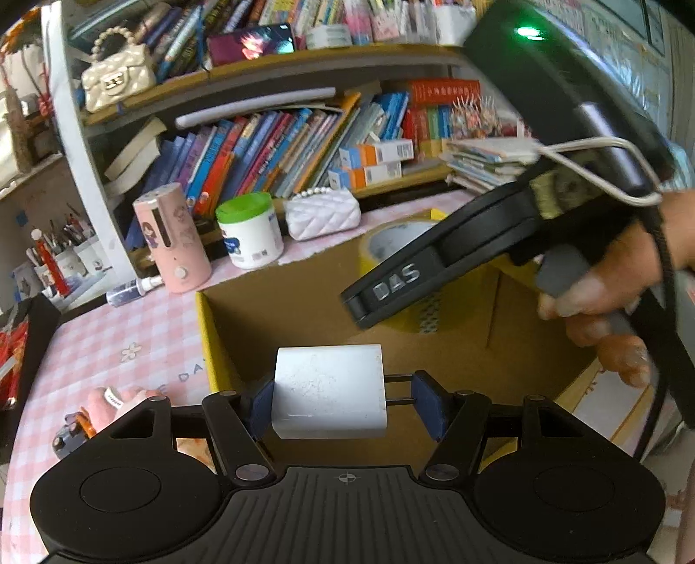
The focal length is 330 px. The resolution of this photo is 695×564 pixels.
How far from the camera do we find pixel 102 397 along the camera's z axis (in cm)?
24.5

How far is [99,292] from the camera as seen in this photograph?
55.2cm

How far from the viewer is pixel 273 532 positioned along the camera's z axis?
1.69 inches

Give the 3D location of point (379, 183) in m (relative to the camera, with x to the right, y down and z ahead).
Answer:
(0.064, -0.243, 0.649)

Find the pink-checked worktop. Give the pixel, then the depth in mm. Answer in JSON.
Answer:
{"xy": [122, 329], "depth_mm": 432}

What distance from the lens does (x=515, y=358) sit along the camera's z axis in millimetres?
275

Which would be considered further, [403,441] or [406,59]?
[406,59]

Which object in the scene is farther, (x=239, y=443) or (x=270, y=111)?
(x=270, y=111)

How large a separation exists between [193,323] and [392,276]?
380 millimetres

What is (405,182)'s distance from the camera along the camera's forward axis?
2.182ft

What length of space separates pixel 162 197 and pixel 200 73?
0.225 m

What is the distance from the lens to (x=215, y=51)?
41.9 cm

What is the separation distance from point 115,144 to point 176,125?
0.437ft

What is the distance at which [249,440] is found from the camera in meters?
0.073

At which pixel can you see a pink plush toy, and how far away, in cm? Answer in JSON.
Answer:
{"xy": [114, 401], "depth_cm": 21.8}

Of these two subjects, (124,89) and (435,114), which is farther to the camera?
(435,114)

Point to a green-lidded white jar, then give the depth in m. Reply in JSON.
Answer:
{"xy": [251, 230], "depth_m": 0.473}

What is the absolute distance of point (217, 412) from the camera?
0.086 metres

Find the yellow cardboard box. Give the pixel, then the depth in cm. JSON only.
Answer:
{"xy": [207, 334], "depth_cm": 21.4}

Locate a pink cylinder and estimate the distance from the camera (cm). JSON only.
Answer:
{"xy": [174, 243], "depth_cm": 44.0}

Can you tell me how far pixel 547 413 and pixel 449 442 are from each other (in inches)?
1.37

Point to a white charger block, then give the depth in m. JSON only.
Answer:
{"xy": [329, 392], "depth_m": 0.131}

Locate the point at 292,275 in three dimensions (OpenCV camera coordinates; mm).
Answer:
(-50, -22, 289)
